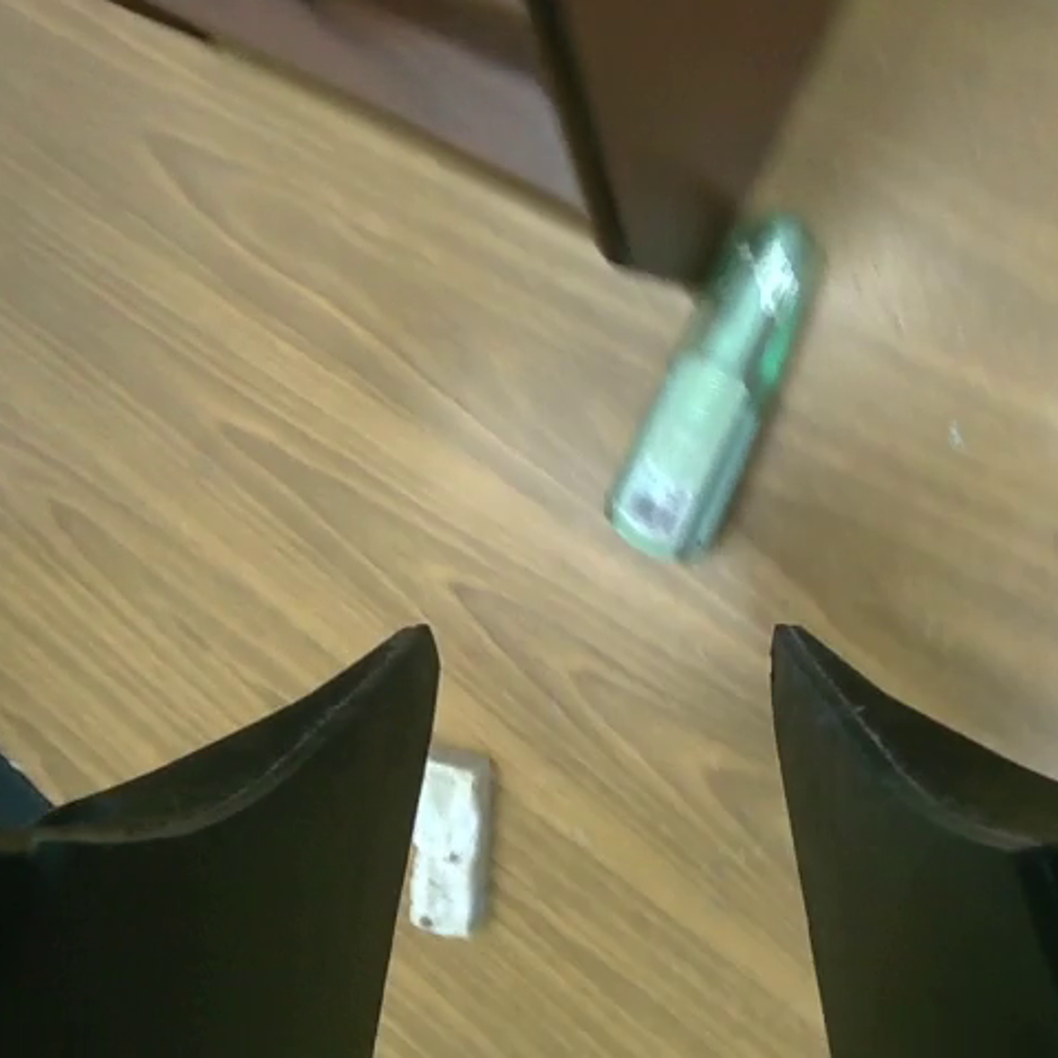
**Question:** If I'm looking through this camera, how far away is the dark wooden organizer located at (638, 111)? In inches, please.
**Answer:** Roughly 5.7 in from the viewpoint.

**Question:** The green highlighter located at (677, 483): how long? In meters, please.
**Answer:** 0.085 m, roughly.

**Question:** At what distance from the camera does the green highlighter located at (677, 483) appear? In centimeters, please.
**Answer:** Estimated at 20.8 cm.

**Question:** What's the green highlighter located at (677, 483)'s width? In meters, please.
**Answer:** It measures about 0.025 m.

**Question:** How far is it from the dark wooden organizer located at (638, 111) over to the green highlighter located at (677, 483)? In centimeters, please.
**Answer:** Just about 8.8 cm.

